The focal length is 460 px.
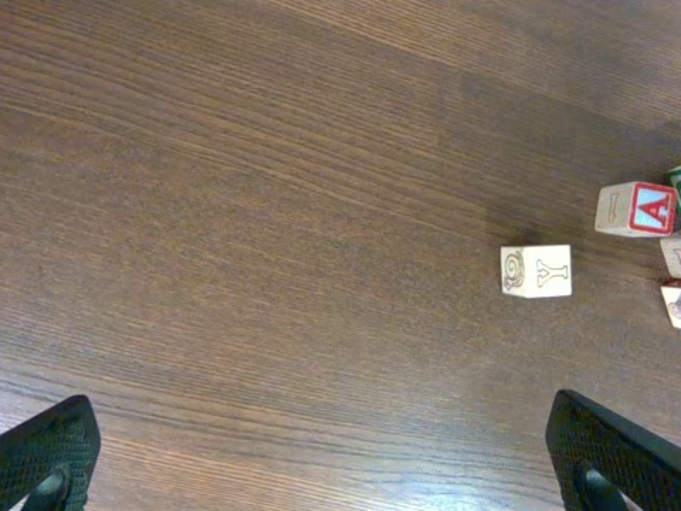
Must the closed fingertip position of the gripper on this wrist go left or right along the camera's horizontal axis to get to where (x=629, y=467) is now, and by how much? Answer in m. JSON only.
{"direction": "right", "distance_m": 0.049}

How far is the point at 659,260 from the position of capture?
322 mm

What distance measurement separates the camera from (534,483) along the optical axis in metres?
0.312

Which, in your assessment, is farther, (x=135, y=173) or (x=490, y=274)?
(x=490, y=274)

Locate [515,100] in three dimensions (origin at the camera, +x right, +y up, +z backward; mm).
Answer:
(115, 102, -306)

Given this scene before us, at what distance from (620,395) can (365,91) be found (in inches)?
10.56

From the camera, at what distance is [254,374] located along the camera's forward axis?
0.930 feet

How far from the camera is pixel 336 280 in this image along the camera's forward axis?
0.951ft

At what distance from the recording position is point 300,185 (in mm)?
286

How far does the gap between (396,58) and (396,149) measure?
0.058 metres

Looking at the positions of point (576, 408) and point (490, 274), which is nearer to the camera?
point (576, 408)

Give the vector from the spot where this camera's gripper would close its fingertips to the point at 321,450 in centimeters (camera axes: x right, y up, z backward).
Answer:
(-0.8, -8.9, -19.5)

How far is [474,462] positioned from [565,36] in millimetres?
290

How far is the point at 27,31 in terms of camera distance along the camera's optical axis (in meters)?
0.262

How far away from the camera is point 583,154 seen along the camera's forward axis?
31.3 cm

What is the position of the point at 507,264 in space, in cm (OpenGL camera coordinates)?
(10.6, -0.6, -29.6)

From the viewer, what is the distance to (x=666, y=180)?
322 mm

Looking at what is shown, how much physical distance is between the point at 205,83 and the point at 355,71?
0.306 ft

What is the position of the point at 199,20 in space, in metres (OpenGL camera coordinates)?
(-0.086, 0.143, -0.276)

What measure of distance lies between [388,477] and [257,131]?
0.235 m

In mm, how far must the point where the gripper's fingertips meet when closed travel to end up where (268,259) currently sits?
195

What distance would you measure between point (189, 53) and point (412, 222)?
17.2 centimetres

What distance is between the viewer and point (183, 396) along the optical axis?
0.277 metres

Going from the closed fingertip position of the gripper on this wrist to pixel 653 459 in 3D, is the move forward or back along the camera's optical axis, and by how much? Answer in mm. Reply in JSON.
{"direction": "back", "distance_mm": 27}
